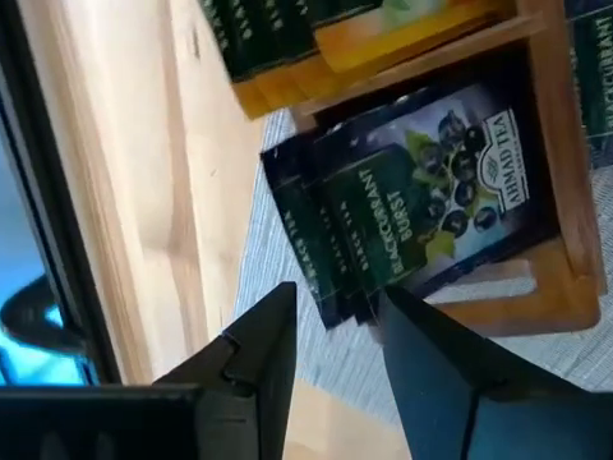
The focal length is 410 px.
(1) Give the range difference of the point at (132, 335) relative to the point at (482, 65). [centimetres] Digits only.
Solution: 20.1
(2) Is the point at (129, 179) further away from the camera than the point at (208, 105)? Yes or no?
Solution: Yes
(3) What's the camera's distance to the point at (158, 170) in centimetres? Digits only.
Solution: 23.5
(4) Estimate the distance between the camera and the point at (391, 234). [centimetres] Digits only.
Solution: 12.5
(5) Is the point at (287, 142) less than 8 centimeters out from the lens? Yes or no?
Solution: No
(6) I want to know how far the point at (287, 142) is from the point at (482, 65). [centimetres] Digits only.
Solution: 5.9
